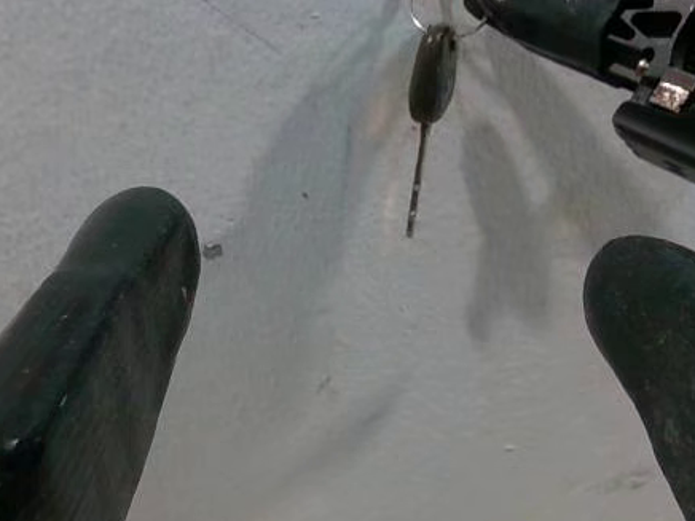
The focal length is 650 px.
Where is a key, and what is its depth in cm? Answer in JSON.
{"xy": [434, 74], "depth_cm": 24.1}
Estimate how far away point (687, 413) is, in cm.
7.8
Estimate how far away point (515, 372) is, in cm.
32.0
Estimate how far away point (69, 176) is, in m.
0.243
